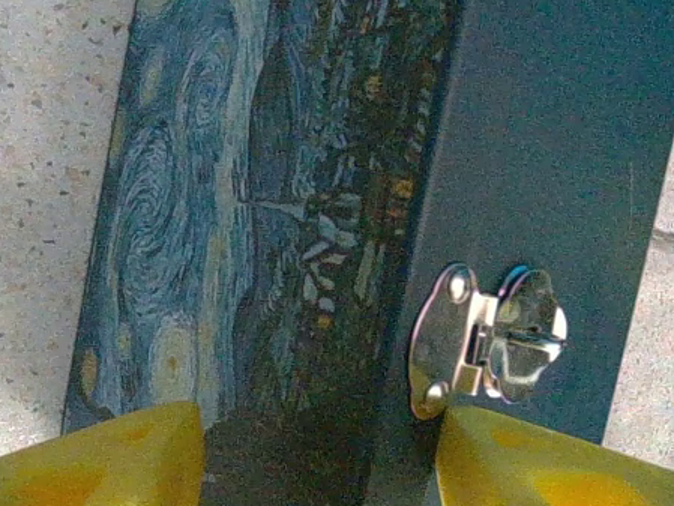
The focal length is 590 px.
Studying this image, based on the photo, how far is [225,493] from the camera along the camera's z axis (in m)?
0.110

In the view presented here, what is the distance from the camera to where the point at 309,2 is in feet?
0.343

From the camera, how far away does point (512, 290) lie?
0.097 meters

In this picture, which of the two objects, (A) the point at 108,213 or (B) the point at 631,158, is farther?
(A) the point at 108,213

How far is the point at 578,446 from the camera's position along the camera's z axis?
0.253 feet

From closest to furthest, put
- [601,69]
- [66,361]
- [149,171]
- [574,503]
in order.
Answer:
1. [574,503]
2. [601,69]
3. [149,171]
4. [66,361]

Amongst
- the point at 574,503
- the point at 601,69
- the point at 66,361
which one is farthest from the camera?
the point at 66,361

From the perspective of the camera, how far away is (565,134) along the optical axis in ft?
0.325

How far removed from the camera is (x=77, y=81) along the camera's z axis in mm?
165

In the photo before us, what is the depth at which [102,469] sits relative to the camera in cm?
7.0

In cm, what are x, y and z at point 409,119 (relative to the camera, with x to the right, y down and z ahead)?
(1.0, -1.9, 8.4)

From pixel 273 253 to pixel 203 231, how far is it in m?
0.027

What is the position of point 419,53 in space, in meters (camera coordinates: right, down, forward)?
(0.012, -0.029, 0.084)

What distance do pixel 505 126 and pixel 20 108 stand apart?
135 mm

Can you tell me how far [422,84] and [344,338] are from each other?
0.039 m

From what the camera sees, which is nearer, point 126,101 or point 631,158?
point 631,158

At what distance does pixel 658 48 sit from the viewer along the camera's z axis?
0.113 m

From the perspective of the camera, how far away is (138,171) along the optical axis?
15.5cm

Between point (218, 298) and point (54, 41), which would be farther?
point (54, 41)

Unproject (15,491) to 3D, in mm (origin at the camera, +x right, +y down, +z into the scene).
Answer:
(-37, 27, 66)

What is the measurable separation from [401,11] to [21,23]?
0.120m

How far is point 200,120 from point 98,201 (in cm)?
6.3

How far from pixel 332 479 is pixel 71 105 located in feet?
0.436
